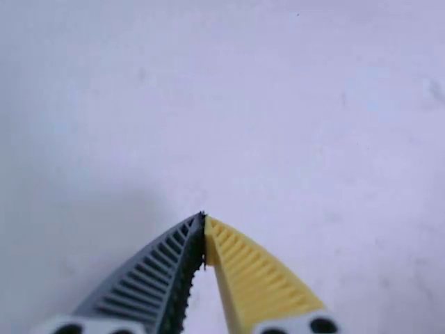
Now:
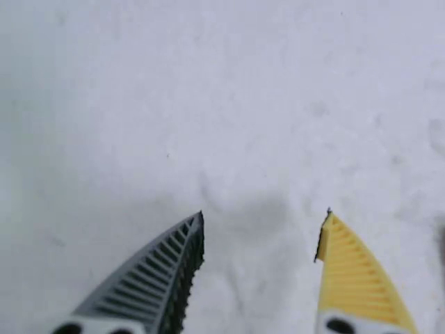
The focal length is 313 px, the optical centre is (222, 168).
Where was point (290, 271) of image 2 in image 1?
out of view
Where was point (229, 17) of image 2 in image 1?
[276, 119]
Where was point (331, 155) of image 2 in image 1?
[333, 259]
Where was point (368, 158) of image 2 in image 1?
[363, 271]
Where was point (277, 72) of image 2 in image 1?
[304, 175]
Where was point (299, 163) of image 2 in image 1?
[306, 258]
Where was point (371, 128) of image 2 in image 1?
[370, 246]
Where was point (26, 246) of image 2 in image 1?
[32, 263]
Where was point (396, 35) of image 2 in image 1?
[402, 176]
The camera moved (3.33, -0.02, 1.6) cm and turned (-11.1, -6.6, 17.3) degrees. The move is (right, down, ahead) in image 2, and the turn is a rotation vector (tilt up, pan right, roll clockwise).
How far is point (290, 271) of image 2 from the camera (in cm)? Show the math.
Match in image 1: out of view, so can't triangulate
Depth by eye ≈ 13.8 cm
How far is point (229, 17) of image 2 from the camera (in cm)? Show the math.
Match in image 1: (276, 119)
Lens distortion: small
With the camera's turn undone = (276, 119) rotated by (11.1, 6.6, -17.3) degrees = (290, 32)
Disparity in x = 290 - 229 = 61 px
Pixels from centre = 290 - 222 = 68 px
Depth = (focal length · move right - pixels from centre · move ahead) / disparity = (313 · 3.33 - 68 · 1.6) / 61 = (1042.29 - 108.8) / 61 = 933.49 / 61 = 15.3 cm
